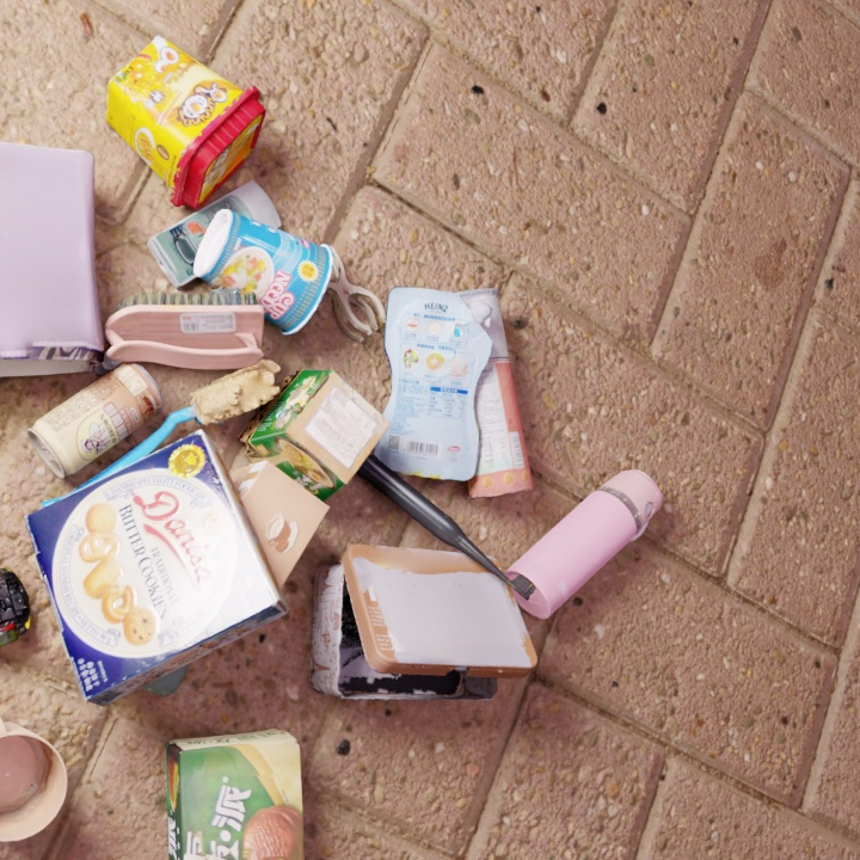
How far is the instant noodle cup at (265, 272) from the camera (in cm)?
105.7
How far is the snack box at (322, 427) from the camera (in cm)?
106.0
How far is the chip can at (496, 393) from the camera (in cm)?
115.5
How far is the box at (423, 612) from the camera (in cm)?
104.8
